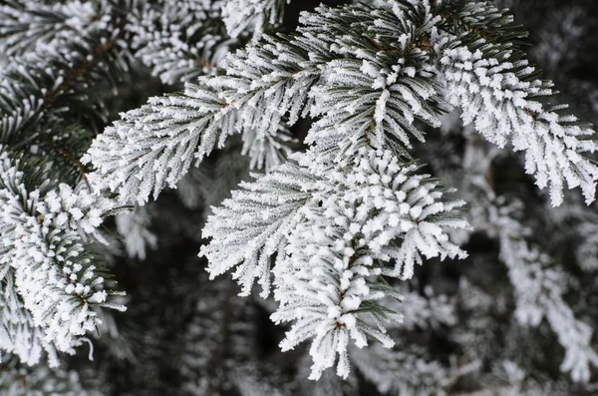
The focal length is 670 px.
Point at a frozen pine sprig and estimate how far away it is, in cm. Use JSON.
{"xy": [332, 243], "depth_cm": 38.6}
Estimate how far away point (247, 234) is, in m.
0.414
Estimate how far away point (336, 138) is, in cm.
41.4
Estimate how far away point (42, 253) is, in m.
0.409
